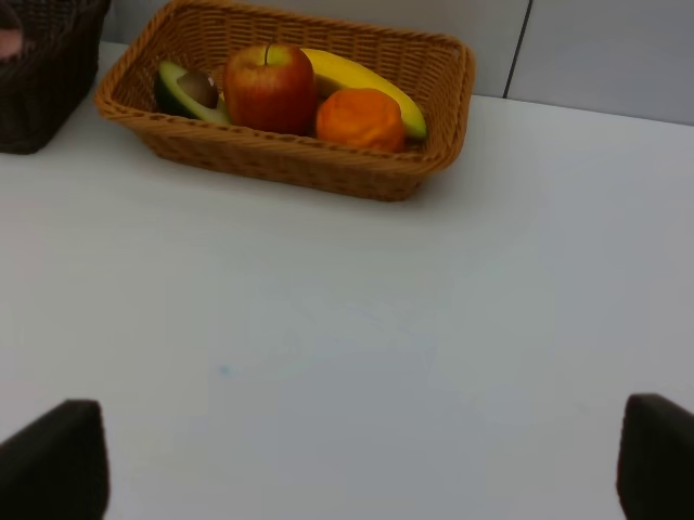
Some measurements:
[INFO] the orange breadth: 2.7 inches
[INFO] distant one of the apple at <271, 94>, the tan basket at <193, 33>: the tan basket
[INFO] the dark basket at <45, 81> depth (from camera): 21.1 inches
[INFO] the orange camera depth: 20.7 inches
